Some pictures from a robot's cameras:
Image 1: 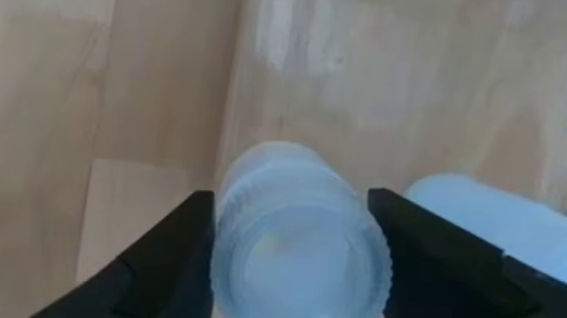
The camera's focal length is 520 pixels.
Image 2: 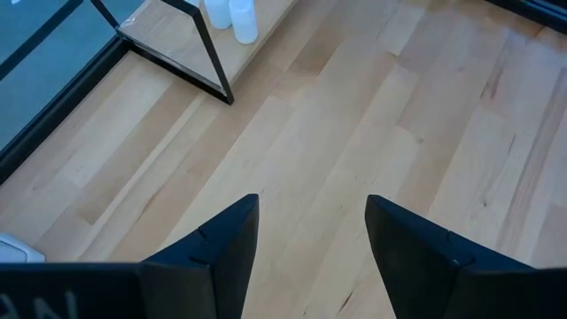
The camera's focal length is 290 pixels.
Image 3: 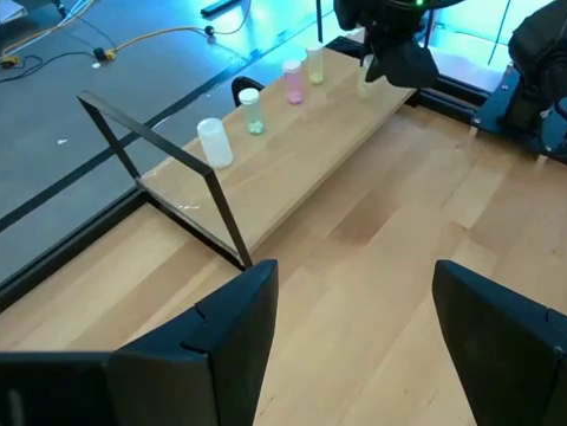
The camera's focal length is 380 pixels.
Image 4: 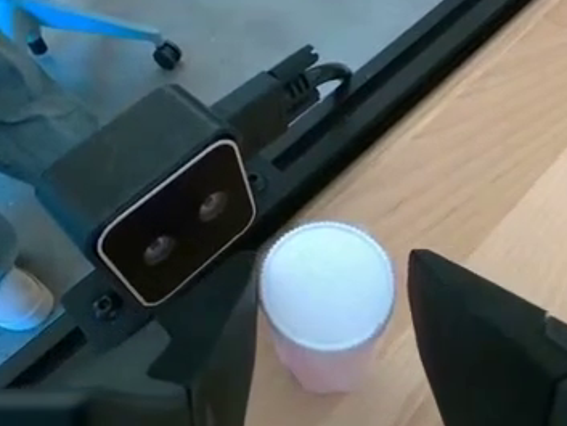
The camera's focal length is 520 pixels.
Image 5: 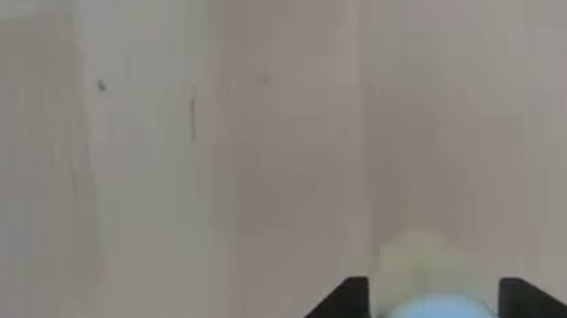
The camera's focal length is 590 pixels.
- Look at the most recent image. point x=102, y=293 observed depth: 21.4 centimetres
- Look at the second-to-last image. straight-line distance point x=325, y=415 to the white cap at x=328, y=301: 6.3 centimetres
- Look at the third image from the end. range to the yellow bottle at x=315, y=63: 59.9 centimetres
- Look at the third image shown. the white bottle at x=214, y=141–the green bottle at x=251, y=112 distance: 7.8 centimetres
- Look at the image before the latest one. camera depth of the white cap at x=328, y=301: 10.1 centimetres
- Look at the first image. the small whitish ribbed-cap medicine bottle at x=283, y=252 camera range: 9.0 centimetres
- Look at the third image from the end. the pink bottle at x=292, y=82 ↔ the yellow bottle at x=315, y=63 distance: 6.0 centimetres
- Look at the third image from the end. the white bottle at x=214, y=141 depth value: 48.8 centimetres
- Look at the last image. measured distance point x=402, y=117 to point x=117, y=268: 11.1 centimetres
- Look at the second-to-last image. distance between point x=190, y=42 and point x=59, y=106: 46.5 centimetres
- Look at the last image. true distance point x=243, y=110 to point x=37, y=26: 7.3 centimetres
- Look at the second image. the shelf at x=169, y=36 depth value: 42.1 centimetres
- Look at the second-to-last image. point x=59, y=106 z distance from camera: 98.0 centimetres
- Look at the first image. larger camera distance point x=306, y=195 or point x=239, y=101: Point x=239, y=101
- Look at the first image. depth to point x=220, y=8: 18.7 centimetres
